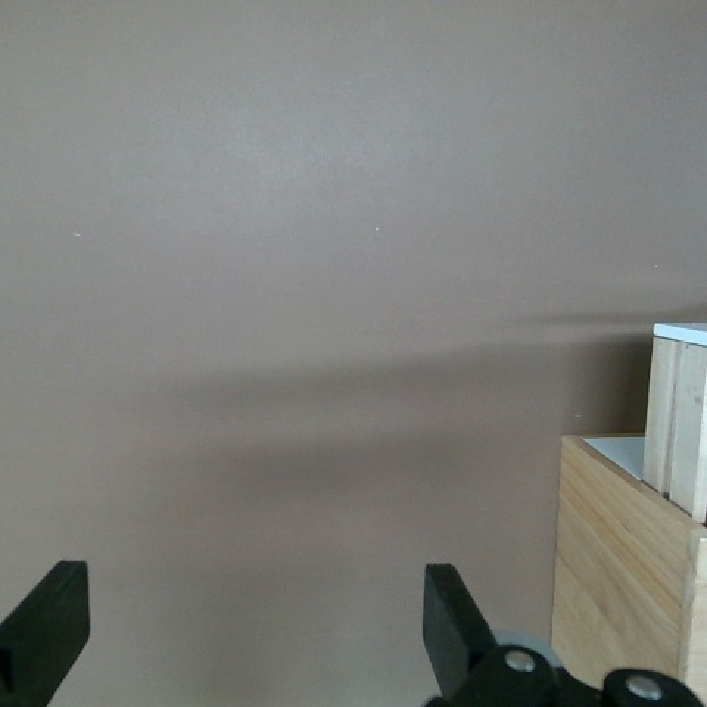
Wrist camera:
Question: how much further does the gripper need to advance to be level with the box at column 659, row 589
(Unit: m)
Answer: approximately 0.233 metres

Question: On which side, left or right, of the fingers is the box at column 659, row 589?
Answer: right

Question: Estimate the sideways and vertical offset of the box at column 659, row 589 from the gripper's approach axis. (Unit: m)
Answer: right 0.272 metres and down 0.124 metres

